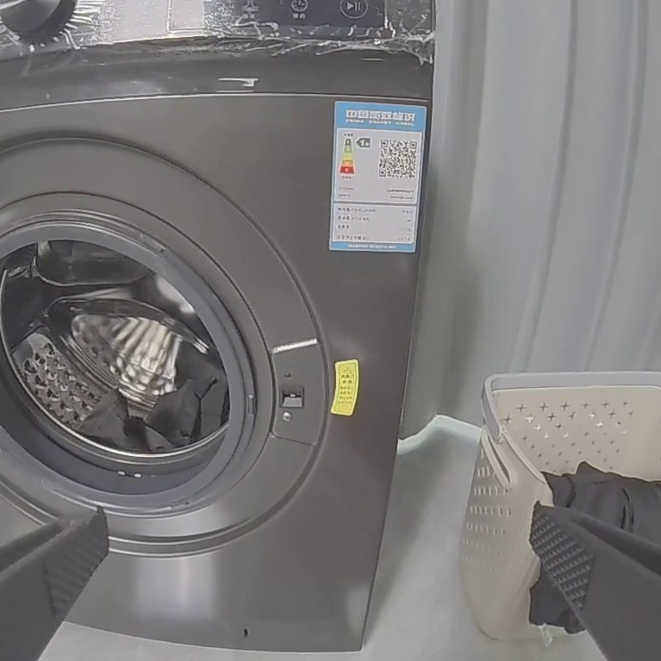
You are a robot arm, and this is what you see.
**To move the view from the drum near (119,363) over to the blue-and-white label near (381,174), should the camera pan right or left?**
Right.

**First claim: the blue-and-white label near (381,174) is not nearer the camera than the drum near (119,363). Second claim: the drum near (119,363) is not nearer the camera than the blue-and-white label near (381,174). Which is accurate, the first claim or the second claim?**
The second claim.

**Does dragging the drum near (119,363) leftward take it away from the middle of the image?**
Yes.

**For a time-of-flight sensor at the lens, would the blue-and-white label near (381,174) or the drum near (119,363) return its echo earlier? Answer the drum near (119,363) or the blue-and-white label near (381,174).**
The blue-and-white label.

